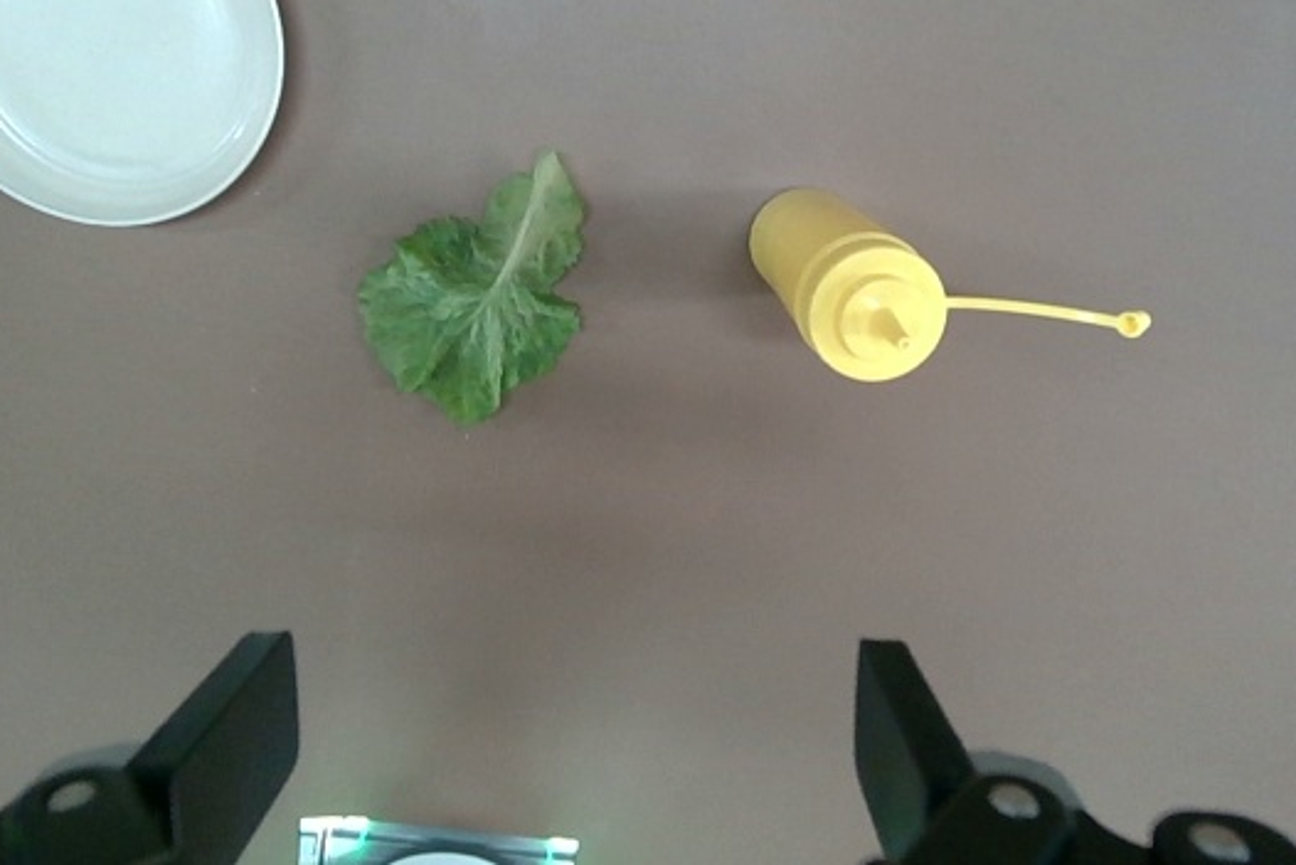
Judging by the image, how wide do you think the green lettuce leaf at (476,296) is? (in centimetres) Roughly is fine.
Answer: Something like 14 cm.
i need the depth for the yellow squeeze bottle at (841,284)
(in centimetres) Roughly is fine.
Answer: I'd estimate 41 cm.
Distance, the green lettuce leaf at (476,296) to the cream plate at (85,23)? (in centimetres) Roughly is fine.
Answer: About 26 cm, straight-line.
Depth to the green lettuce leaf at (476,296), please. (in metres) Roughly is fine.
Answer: It's about 0.55 m away.
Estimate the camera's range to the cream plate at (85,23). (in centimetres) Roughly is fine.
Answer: Close to 51 cm.
